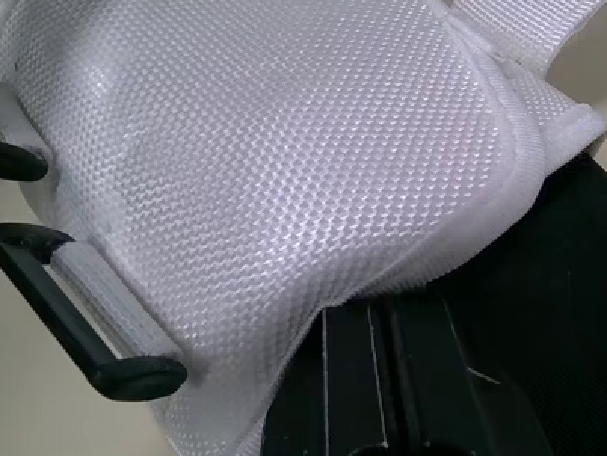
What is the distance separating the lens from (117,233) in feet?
0.33

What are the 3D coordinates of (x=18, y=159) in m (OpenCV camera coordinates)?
(-0.050, -0.012, 0.106)

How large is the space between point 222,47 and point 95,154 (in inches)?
1.16

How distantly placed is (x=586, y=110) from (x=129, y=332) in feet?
0.30

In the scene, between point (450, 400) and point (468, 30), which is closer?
point (450, 400)

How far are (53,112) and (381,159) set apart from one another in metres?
0.07

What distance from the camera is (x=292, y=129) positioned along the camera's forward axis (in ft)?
0.31

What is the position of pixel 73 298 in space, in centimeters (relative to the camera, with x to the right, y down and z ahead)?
(-3.6, 1.1, 9.5)

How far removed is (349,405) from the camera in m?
0.06

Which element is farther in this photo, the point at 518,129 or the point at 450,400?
the point at 518,129

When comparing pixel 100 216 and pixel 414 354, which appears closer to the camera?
pixel 414 354

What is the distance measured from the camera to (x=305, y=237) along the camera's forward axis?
0.08 meters

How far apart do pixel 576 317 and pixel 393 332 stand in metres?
0.04

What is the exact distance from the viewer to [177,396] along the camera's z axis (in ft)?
0.29

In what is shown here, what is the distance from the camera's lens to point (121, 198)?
10.2cm

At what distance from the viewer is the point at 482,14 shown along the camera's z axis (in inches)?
5.52

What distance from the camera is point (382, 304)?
0.08m

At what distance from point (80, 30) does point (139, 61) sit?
0.65 inches

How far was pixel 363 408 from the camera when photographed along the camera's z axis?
63mm

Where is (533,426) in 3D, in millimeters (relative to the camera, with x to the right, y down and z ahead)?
(26, 22, 64)
